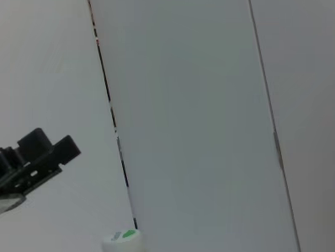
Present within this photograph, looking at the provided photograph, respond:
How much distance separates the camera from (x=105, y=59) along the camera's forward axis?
94.5 centimetres

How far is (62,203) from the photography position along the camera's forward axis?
2.971ft

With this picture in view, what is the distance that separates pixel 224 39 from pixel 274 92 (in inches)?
4.20

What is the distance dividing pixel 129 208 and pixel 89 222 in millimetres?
84

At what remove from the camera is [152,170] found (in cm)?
88.5

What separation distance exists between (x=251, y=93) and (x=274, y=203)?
143 millimetres

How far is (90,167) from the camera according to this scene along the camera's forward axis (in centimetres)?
93.5

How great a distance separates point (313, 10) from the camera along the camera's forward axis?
0.546 metres

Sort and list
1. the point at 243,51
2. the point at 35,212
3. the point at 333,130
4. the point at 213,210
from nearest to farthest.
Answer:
the point at 333,130
the point at 243,51
the point at 213,210
the point at 35,212

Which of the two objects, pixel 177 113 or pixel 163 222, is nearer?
pixel 177 113

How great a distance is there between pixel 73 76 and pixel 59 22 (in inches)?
3.89

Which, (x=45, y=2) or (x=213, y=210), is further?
(x=45, y=2)

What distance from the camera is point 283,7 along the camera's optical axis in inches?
22.80

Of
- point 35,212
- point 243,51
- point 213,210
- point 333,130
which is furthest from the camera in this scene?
point 35,212

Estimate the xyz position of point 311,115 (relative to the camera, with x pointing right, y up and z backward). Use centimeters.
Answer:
(16.4, 1.1, -57.6)

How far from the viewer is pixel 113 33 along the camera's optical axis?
0.900m

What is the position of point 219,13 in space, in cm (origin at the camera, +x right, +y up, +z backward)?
(6.8, 14.8, -66.9)

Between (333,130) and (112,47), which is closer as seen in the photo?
(333,130)

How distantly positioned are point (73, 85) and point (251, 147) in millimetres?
393

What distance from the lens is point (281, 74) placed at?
600mm

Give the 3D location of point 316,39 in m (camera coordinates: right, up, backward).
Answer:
(0.161, 0.094, -0.550)

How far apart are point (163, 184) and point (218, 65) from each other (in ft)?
0.868

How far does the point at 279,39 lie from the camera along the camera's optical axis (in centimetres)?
59.3
